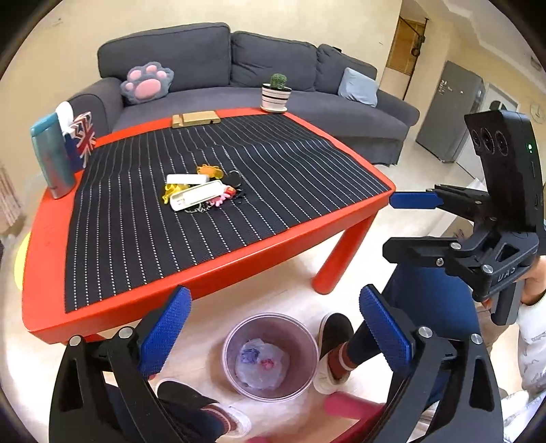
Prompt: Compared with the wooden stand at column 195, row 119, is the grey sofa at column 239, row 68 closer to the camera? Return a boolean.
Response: False

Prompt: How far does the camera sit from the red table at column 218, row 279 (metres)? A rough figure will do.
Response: 0.22 metres.

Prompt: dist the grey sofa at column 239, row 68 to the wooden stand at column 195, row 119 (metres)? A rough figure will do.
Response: 0.89 metres.

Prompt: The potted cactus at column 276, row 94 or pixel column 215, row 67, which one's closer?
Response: The potted cactus at column 276, row 94.

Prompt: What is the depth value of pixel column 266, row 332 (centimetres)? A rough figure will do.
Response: 52 centimetres.

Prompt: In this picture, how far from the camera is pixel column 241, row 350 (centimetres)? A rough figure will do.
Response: 52 centimetres.

